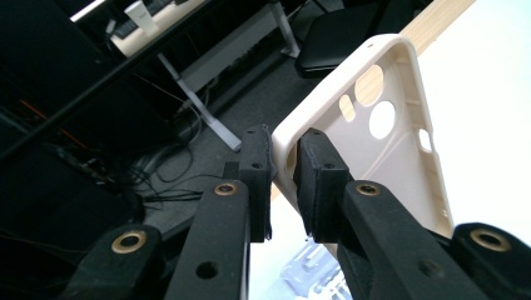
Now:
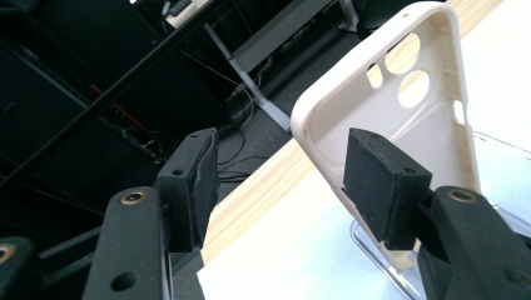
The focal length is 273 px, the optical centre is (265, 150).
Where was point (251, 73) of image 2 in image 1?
[198, 92]
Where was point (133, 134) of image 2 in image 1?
[72, 153]
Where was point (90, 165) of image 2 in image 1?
[23, 191]
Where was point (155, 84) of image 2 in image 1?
[98, 102]
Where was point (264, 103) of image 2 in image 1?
[212, 121]
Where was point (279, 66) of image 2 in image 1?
[226, 85]
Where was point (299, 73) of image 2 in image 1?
[245, 93]
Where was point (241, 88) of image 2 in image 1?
[187, 104]
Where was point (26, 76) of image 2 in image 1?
out of view
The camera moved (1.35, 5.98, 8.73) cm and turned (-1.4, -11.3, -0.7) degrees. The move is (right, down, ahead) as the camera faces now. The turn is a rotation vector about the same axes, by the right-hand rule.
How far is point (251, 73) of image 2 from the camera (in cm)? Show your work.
Match in image 1: (198, 92)
Lens distortion: small
Corrected for the turn = (198, 92) rotated by (1.4, 11.3, 0.7) degrees = (254, 86)
Disparity in y = 86 - 73 = 13 px
Pixels from centre = 86 - 150 = -64 px
Depth = (focal length × move down - pixels from centre × move ahead) / disparity = (273 × 5.98 - (-64) × 8.73) / 13 = (1632.54 - (-558.72)) / 13 = 2191.26 / 13 = 168.6 cm
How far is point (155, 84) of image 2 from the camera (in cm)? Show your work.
Match in image 1: (98, 102)
Lens distortion: small
Corrected for the turn = (98, 102) rotated by (1.4, 11.3, 0.7) degrees = (165, 98)
Disparity in y = 98 - 84 = 14 px
Pixels from centre = 98 - 150 = -52 px
Depth = (focal length × move down - pixels from centre × move ahead) / disparity = (273 × 5.98 - (-52) × 8.73) / 14 = (1632.54 - (-453.96)) / 14 = 2086.5 / 14 = 149.0 cm
